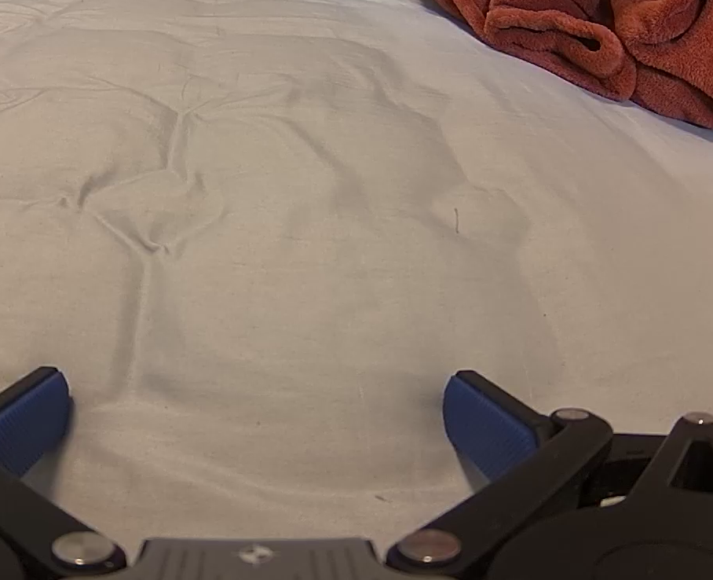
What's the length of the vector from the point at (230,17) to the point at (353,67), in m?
0.127 metres or so.
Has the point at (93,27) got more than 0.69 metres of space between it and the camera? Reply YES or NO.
NO
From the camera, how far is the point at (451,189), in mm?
About 235 millimetres.
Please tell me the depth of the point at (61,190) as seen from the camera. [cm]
It's 19.9 centimetres away.
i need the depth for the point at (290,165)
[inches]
The depth is 9.2 inches.
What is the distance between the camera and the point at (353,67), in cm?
Estimated at 33.3 centimetres.
